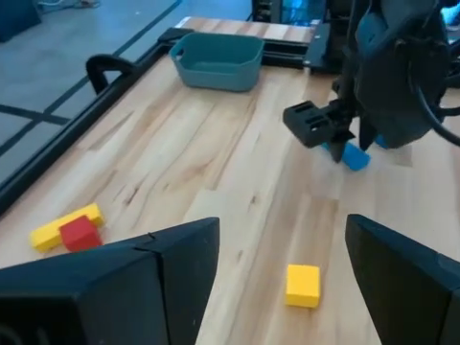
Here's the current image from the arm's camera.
> In this shot, which object is farther from the gripper's fingertips, the yellow block at pixel (x=46, y=240) or the yellow cube at pixel (x=302, y=274)?
1: the yellow block 2: the yellow cube
1
> What horizontal direction, left or right, takes the yellow cube at pixel (x=302, y=274) to the red cube at pixel (x=80, y=236) in this picture?
1: right 2: left
2
> Should the gripper go down or up in the frame to narrow its gap to the red cube at pixel (x=80, y=236)?
1: up 2: down
2
